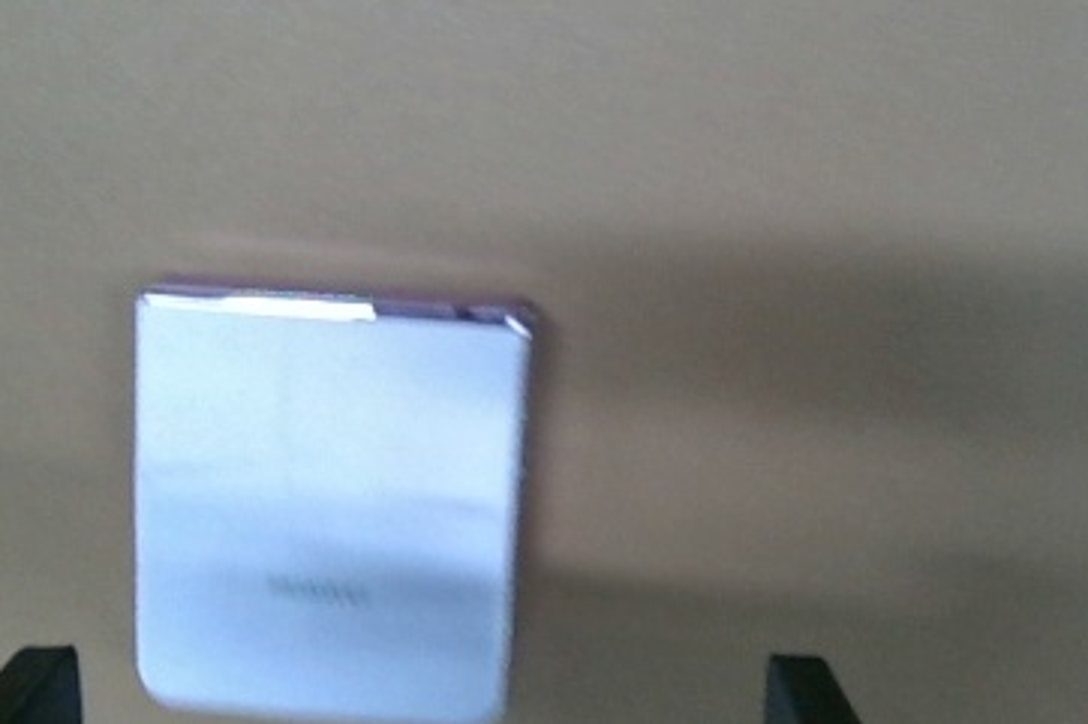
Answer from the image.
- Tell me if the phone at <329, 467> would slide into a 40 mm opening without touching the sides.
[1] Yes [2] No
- [2] No
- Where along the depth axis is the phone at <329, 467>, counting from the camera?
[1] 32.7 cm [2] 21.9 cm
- [2] 21.9 cm
